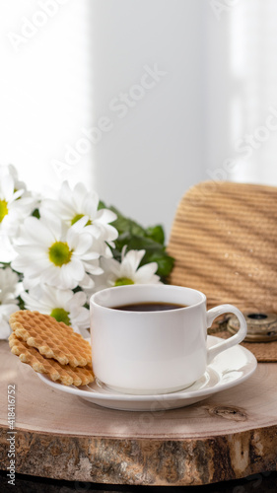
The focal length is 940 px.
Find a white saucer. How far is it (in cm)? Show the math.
Location: (196, 392)
Edge pixels: (42, 381), (255, 367)
Span in the image = sqrt((255 - 42)^2 + (381 - 367)^2) = 213 px
Actual span: about 14.4 cm
Distance = focal length * actual span / span in the image = 940 * 14.4 / 213 = 63.5 cm
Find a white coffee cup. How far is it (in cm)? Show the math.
Location: (154, 337)
Edge pixels: (93, 343), (246, 329)
Span in the image = sqrt((246 - 93)^2 + (343 - 329)^2) = 154 px
Actual span: about 10.1 cm
Distance = focal length * actual span / span in the image = 940 * 10.1 / 154 = 61.6 cm
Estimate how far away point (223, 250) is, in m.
0.900
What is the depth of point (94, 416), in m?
0.622
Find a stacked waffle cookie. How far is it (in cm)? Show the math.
Location: (51, 348)
Edge pixels: (10, 317), (94, 379)
Span in the image = sqrt((94 - 10)^2 + (379 - 317)^2) = 104 px
Actual span: about 7.1 cm
Distance = focal length * actual span / span in the image = 940 * 7.1 / 104 = 64.2 cm
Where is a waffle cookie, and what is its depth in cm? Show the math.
Location: (50, 365)
Edge pixels: (9, 344), (90, 383)
Span in the image = sqrt((90 - 9)^2 + (383 - 344)^2) = 90 px
Actual span: about 6.0 cm
Distance = focal length * actual span / span in the image = 940 * 6.0 / 90 = 62.7 cm
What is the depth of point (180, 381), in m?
0.617
